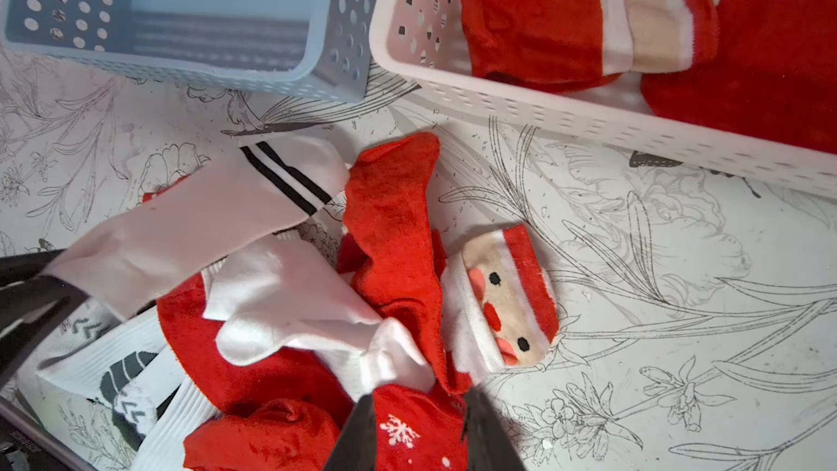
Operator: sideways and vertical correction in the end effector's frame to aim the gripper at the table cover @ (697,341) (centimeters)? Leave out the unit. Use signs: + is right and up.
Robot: +15.8, -6.9
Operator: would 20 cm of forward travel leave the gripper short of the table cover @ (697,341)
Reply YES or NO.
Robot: NO
